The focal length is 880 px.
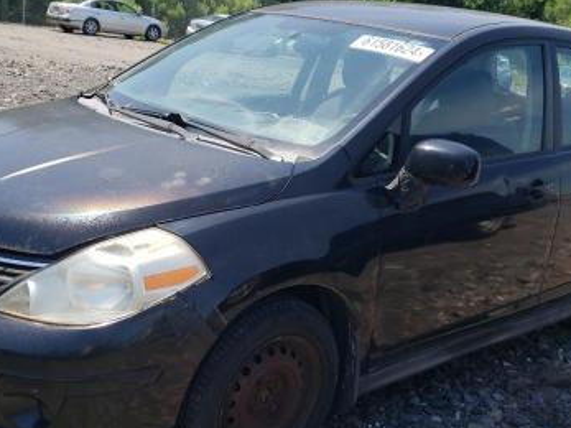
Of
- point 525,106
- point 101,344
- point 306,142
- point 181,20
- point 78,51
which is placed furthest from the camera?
point 181,20

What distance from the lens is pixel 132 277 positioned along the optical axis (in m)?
2.75

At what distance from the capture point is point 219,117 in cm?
371

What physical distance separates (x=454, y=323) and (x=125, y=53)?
20.1 m

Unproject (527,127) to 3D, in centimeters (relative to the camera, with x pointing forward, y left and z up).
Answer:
(422, -116, 41)

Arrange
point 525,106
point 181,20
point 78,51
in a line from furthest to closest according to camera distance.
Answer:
point 181,20, point 78,51, point 525,106

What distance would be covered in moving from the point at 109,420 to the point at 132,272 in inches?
18.8

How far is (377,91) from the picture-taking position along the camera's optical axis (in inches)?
142

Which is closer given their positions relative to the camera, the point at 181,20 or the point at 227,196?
the point at 227,196

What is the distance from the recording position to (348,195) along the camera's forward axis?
3312 millimetres

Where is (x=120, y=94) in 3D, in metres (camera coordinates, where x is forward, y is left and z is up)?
(4.13, 0.77, 0.56)

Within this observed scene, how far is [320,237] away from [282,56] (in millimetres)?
1210

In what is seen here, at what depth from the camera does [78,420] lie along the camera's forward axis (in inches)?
107

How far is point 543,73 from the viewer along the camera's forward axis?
14.2ft

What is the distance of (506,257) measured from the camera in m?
4.03

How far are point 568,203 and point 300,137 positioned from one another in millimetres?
1628

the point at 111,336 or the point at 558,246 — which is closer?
the point at 111,336

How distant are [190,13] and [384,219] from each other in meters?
34.7

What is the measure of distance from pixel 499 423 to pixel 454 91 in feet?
5.08

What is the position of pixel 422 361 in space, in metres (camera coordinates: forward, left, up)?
(3.80, -0.59, -0.64)

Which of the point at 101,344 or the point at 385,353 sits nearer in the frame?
the point at 101,344

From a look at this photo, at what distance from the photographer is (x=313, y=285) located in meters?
3.17

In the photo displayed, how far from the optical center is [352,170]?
3361mm
